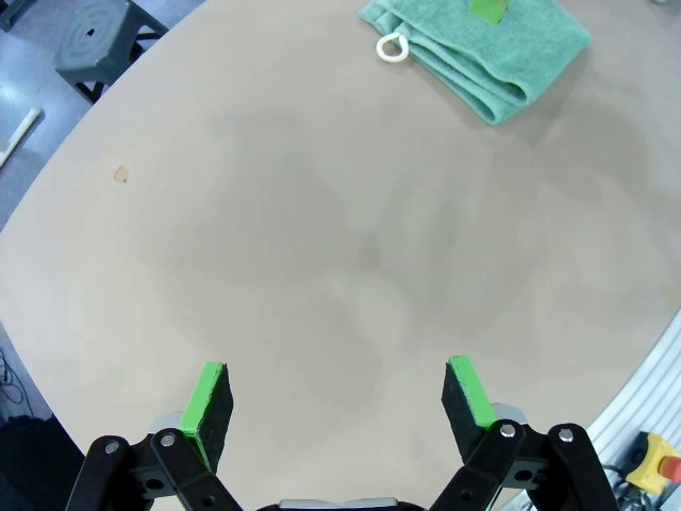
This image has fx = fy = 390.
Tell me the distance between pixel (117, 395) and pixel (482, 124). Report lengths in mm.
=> Approx. 435 mm
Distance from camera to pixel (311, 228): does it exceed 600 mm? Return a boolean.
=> False
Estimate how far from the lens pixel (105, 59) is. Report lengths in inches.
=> Approx. 33.2 in
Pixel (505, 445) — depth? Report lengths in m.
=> Approx. 0.085 m
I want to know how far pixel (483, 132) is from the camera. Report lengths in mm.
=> Approx. 318 mm
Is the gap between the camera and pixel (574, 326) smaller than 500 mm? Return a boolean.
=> True
